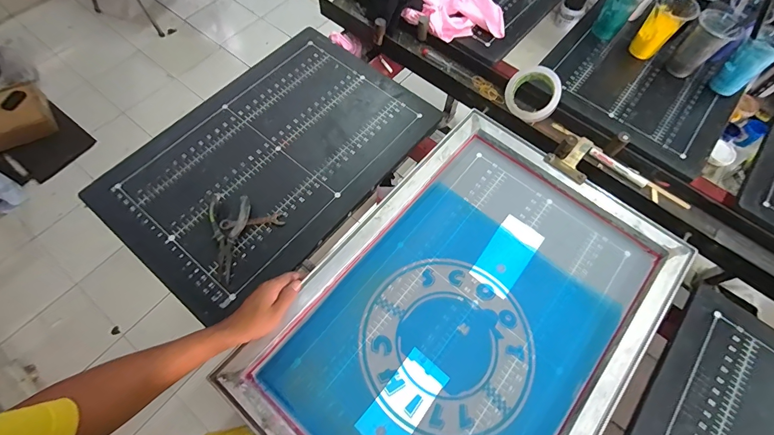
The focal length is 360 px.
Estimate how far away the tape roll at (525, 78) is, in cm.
72.8
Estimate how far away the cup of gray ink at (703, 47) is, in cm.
80.1
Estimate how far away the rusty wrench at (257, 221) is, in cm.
64.4
